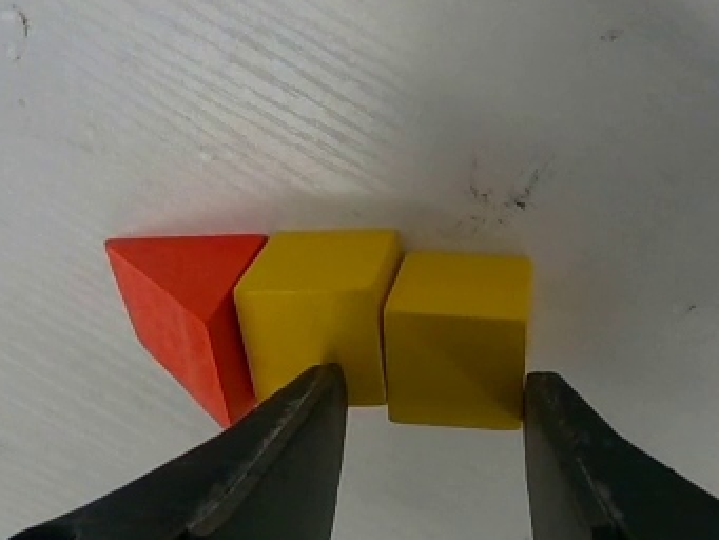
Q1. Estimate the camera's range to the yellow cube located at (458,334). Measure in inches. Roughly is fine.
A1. Around 5 inches.

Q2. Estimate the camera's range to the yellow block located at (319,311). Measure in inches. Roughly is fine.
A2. Around 6 inches.

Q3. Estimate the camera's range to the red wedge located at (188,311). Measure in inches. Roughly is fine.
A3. Around 6 inches.

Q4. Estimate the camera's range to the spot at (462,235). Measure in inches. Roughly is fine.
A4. Around 6 inches.

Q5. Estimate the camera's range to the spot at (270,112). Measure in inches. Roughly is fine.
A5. Around 6 inches.

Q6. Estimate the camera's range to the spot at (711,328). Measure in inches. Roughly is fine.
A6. Around 6 inches.

